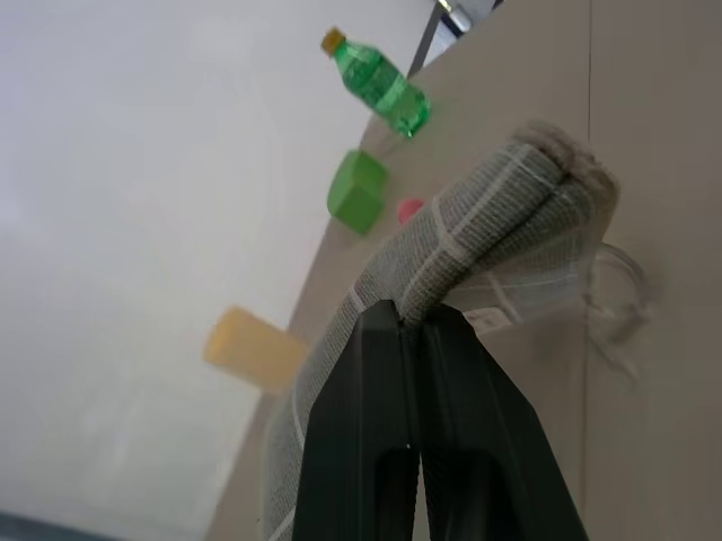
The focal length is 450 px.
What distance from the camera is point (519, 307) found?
12.4 centimetres

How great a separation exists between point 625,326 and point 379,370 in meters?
0.20

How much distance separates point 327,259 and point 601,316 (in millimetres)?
417

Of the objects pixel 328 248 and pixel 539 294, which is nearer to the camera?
pixel 539 294

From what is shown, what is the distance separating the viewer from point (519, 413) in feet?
0.21

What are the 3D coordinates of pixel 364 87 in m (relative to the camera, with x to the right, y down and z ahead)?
(0.005, -0.232, 0.552)

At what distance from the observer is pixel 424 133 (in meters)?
0.56

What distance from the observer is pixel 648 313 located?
218 mm

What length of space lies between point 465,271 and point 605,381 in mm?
180

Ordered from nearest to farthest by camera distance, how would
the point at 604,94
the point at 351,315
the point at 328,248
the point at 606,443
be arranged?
1. the point at 351,315
2. the point at 606,443
3. the point at 604,94
4. the point at 328,248

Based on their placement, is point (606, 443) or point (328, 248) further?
point (328, 248)

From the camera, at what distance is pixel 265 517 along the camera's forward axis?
4.52 inches

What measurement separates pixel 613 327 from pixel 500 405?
0.20 m

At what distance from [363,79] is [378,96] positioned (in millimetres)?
29

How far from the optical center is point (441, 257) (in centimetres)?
8.0

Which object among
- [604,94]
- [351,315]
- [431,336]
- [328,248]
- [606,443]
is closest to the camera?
[431,336]

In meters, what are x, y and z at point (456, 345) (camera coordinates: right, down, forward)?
(0.015, 0.012, 0.072)

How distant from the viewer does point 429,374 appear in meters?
0.07

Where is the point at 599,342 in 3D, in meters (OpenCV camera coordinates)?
(0.125, 0.036, 0.231)

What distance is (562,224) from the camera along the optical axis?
80 millimetres

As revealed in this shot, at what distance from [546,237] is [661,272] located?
18.3 centimetres

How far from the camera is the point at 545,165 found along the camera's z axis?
2.87 inches

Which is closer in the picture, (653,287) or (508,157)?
(508,157)
